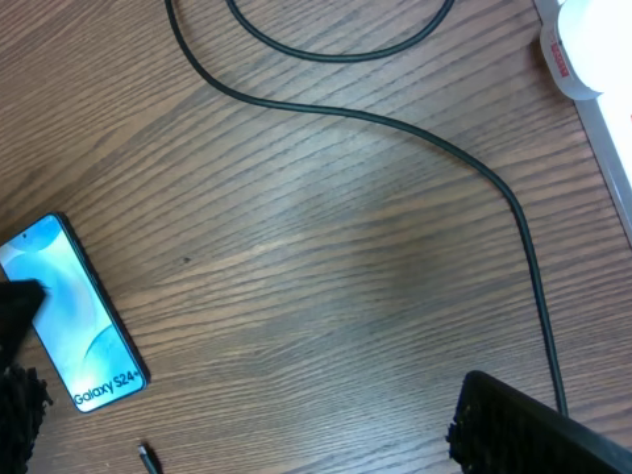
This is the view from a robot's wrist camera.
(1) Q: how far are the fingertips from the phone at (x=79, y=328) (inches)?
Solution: 11.3 inches from the fingertips.
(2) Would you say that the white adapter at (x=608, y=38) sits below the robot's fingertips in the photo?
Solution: No.
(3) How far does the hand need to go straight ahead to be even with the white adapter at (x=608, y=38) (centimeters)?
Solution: That'd be 14.2 centimeters.
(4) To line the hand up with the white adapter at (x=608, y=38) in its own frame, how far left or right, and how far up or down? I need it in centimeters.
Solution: Move 16.1 centimeters to the right and 7.2 centimeters up.
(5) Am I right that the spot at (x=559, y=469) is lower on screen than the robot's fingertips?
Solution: Yes.
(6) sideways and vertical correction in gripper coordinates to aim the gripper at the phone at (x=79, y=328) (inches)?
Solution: In gripper coordinates, pointing the fingers straight at the phone at (x=79, y=328) calls for a shift of 5.5 inches to the left and 5.5 inches down.
